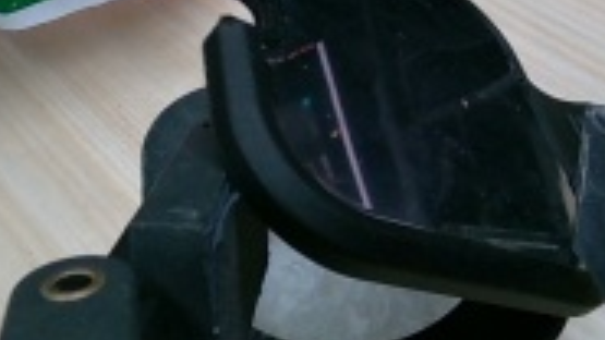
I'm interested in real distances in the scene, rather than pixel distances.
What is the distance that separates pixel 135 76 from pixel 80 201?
0.057 meters

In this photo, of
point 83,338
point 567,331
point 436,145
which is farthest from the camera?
point 567,331

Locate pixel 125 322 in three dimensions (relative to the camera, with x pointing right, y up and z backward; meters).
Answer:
(-0.015, -0.013, -0.064)

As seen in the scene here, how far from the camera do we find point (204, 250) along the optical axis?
7.2 cm

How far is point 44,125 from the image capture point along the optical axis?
0.261 meters

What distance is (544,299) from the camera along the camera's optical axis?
99 millimetres

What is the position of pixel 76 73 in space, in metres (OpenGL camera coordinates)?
(-0.085, 0.037, -0.276)

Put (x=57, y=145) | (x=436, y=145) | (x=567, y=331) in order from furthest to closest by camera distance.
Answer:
1. (x=57, y=145)
2. (x=567, y=331)
3. (x=436, y=145)

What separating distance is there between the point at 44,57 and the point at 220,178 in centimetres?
22.1

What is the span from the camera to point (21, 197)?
242 mm

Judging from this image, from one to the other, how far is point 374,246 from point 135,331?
0.033m

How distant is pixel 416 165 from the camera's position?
10.2 centimetres

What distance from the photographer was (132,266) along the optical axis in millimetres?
73

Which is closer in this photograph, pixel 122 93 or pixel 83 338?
pixel 83 338

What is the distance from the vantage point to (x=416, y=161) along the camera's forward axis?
10.2 cm

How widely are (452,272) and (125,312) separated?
4.4 cm

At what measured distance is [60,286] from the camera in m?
0.071

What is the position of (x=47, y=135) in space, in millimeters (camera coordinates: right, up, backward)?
(-89, 13, -258)

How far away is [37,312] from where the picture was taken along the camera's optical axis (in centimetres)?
6.6

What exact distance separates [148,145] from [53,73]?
6.06 inches

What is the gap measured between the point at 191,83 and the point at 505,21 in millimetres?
128

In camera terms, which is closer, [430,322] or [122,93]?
[430,322]

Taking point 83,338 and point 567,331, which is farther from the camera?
point 567,331
